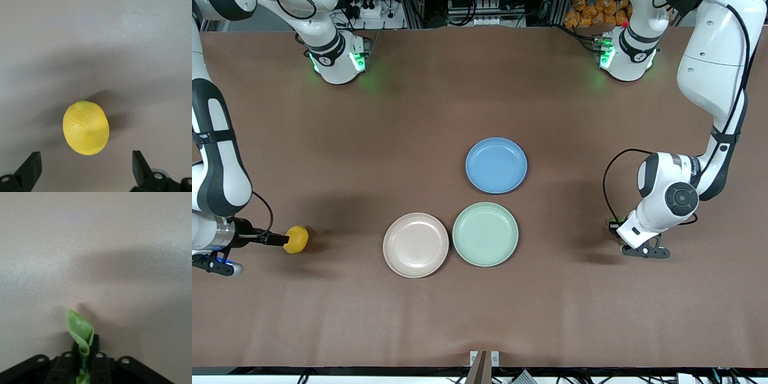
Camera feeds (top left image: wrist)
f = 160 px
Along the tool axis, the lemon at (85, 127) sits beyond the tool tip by 1.6 in.
